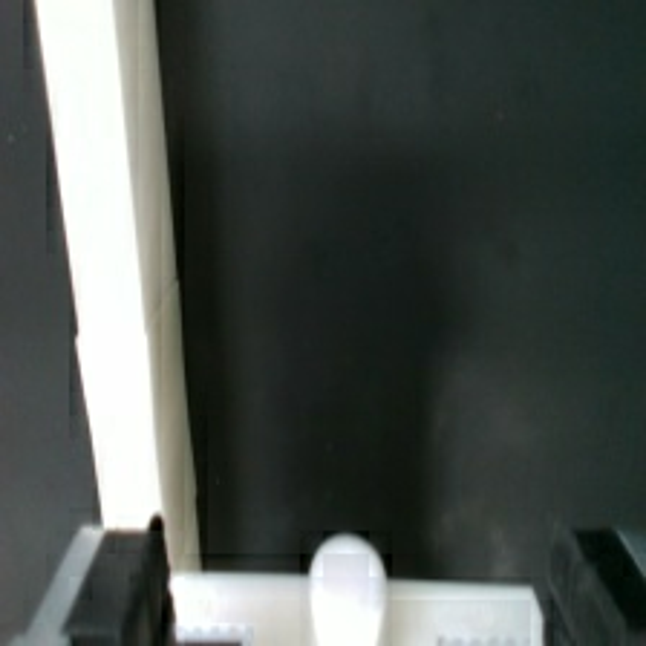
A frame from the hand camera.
point (289, 419) compared to point (165, 44), nearer	point (165, 44)
camera-to-point (379, 581) distance	110 mm
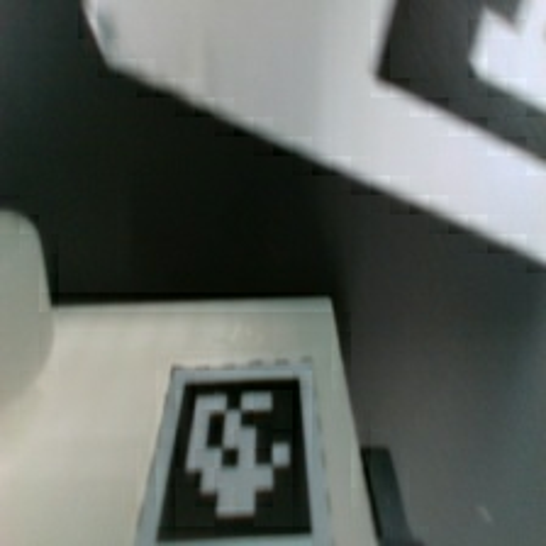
camera-to-point (281, 257) distance	83 mm
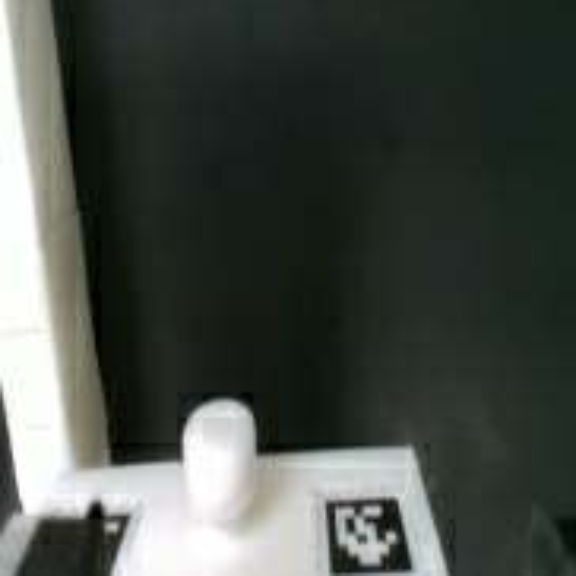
camera-to-point (144, 504) distance	145 mm
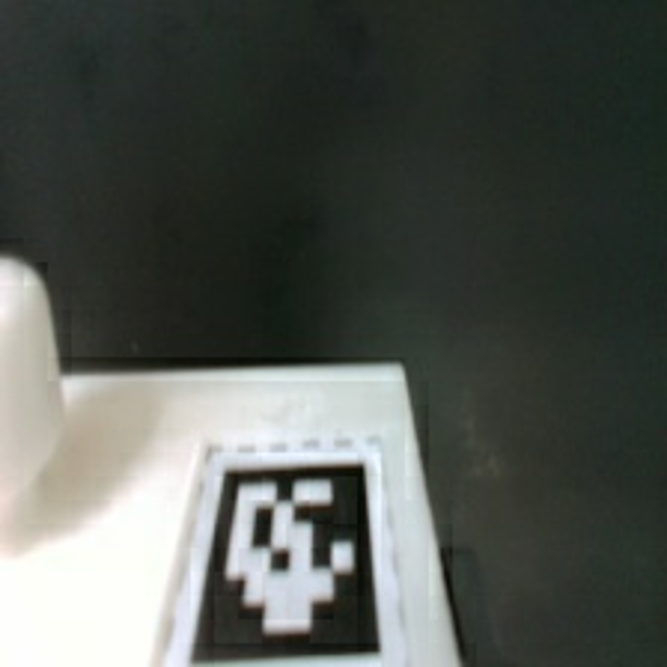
camera-to-point (120, 326) distance	133 mm
